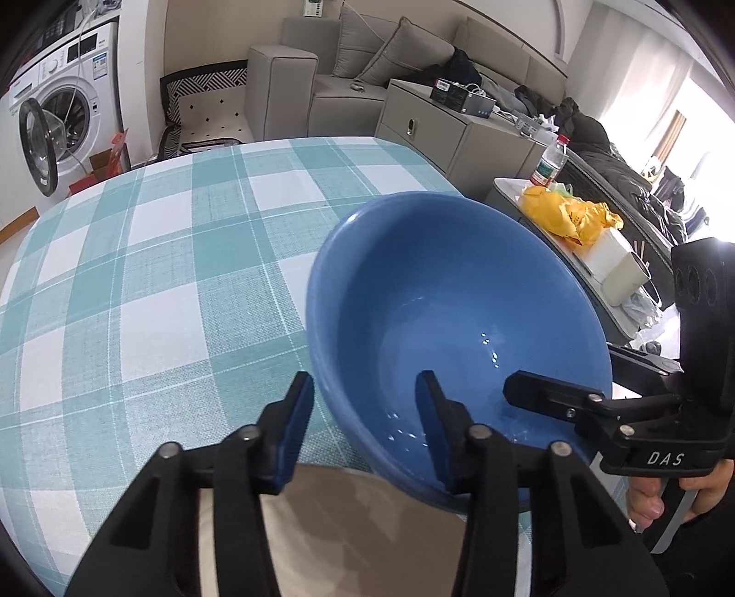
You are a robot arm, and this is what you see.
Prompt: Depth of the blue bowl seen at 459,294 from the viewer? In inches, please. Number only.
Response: 7.3

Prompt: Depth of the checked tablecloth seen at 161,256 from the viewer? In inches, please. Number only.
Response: 8.3

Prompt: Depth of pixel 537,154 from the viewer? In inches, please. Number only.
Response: 31.0

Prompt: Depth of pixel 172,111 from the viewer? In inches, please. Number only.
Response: 42.1

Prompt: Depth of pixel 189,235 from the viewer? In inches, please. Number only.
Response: 9.1

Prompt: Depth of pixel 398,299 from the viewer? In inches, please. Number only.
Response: 6.8

